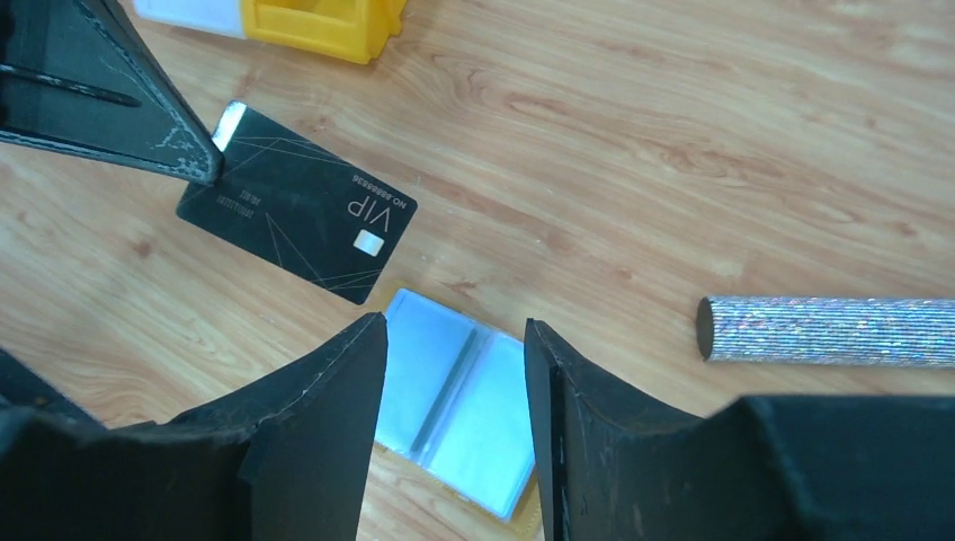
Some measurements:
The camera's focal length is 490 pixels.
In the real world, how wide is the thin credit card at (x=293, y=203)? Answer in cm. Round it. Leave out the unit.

5

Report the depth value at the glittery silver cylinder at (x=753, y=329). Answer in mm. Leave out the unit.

268

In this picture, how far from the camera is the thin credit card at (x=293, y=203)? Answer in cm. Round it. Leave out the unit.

20

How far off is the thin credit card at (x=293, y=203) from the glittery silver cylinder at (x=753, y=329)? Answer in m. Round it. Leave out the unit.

0.25

